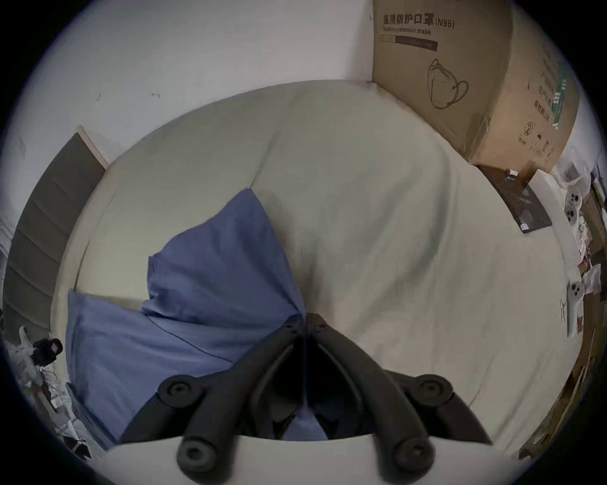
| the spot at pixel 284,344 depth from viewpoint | 74 mm. |
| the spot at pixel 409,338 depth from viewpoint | 121 mm. |
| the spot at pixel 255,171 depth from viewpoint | 237 mm. |
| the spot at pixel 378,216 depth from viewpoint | 180 mm. |
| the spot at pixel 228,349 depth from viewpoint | 132 mm. |
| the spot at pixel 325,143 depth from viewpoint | 255 mm. |
